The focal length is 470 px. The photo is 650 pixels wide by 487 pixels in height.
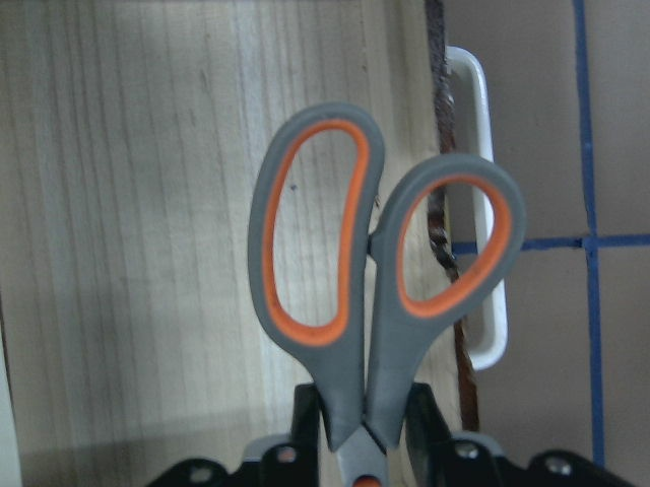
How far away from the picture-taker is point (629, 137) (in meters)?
0.385

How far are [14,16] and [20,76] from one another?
0.031 meters

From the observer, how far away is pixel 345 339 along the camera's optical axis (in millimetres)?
141

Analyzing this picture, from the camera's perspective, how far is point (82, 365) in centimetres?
25.3

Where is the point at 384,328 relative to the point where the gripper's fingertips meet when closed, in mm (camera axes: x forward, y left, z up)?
(-19, -5, 32)

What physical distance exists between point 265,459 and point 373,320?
0.051 meters

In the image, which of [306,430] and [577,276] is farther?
[577,276]

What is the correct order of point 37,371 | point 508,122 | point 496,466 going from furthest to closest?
point 508,122 > point 37,371 > point 496,466

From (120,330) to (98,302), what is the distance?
0.019m

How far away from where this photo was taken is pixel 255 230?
0.145 meters

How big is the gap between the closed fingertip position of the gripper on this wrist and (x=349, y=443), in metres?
0.014

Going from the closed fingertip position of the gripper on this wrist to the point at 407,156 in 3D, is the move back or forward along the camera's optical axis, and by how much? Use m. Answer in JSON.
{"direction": "forward", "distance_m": 0.079}

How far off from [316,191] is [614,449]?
1.143 ft

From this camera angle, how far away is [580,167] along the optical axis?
38.5 cm

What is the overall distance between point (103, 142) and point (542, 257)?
13.10 inches

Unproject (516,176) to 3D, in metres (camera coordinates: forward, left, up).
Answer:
(0.384, -0.154, 0.055)

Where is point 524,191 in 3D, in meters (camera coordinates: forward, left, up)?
(0.385, -0.161, 0.043)

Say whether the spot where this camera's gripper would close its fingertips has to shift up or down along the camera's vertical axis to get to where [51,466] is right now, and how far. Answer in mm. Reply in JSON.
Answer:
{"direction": "down", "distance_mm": 62}

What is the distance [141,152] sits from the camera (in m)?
0.256

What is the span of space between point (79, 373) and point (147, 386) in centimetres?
3.6

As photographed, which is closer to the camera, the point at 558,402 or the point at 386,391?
the point at 386,391

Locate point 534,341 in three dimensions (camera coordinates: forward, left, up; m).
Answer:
(0.391, -0.172, -0.081)

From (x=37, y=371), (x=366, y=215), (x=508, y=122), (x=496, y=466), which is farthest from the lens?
(x=508, y=122)

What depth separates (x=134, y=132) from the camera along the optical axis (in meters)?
0.256

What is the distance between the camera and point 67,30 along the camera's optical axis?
249mm

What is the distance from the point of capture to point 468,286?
0.468ft

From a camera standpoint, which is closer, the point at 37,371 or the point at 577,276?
the point at 37,371
